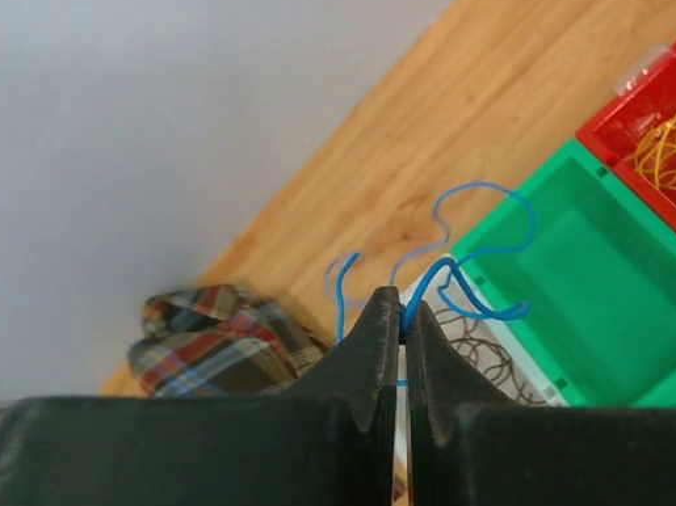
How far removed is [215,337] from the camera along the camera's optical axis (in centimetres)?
52.8

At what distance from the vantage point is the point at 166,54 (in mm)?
454

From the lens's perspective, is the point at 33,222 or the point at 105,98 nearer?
the point at 105,98

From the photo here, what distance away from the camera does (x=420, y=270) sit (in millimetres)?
514

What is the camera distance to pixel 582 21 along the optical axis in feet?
1.542

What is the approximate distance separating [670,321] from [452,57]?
31.5 cm

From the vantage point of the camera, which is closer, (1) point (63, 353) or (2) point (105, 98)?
(2) point (105, 98)

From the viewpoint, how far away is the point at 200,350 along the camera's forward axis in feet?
1.678

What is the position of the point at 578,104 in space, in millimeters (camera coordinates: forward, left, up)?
(458, -204, 127)

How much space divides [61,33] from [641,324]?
1.512ft

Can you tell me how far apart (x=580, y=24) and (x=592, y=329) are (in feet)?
0.878

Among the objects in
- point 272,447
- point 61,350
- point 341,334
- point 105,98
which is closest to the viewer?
point 272,447

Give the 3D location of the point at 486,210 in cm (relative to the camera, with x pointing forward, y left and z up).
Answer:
(48.8, -13.1, 3.8)

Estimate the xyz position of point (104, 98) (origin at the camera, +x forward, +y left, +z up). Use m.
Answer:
(0.458, 0.179, 0.120)

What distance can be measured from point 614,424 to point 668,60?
0.401 metres

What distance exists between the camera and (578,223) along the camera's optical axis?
436 millimetres

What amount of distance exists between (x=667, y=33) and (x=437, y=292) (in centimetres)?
28.4

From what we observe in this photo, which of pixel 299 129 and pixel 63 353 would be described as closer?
pixel 299 129

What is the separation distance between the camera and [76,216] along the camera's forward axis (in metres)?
0.525

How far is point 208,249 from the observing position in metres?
0.641

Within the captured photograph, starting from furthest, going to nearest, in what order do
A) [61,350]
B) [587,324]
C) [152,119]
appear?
[61,350], [152,119], [587,324]

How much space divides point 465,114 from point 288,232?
0.728ft

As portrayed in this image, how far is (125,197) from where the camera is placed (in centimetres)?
53.4
